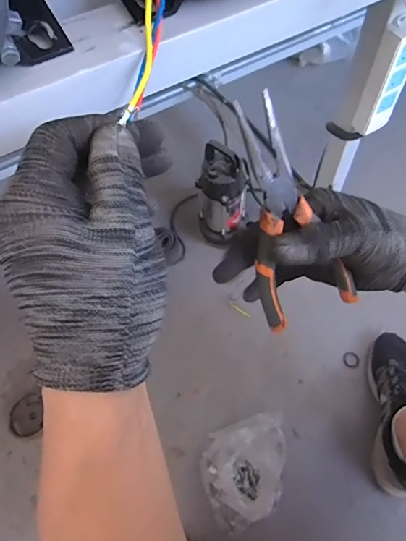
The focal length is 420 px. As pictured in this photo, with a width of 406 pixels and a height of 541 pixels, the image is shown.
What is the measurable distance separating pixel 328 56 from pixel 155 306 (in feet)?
4.37

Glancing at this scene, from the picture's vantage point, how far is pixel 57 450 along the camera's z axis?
0.21 m

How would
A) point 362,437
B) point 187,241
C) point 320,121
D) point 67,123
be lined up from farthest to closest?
point 320,121, point 187,241, point 362,437, point 67,123

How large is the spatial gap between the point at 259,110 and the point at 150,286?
47.70 inches

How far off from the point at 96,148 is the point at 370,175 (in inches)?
41.33

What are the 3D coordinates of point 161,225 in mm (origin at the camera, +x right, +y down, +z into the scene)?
(-103, -114, 1022)

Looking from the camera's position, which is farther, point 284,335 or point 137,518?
point 284,335

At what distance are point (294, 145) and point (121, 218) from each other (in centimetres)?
125.4

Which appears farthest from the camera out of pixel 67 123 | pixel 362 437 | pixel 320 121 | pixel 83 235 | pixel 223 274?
pixel 320 121

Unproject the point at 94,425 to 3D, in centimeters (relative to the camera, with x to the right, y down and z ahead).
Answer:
(-4.9, 6.9, 20.1)

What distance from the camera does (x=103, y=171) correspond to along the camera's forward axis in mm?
193

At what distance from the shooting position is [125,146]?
0.21 meters

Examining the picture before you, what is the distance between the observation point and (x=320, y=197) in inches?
12.85

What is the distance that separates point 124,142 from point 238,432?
0.64 meters

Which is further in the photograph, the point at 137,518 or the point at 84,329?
the point at 137,518

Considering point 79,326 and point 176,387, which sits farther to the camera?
point 176,387

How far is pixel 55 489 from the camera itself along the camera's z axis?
0.683 ft

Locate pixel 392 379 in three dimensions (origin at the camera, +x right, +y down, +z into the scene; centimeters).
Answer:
(36.3, 20.4, 81.3)

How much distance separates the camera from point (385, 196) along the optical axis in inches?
43.66

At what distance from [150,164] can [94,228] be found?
0.08 metres

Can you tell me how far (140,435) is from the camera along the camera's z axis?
226 mm

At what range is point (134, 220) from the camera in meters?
0.19

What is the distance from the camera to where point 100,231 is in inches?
7.33
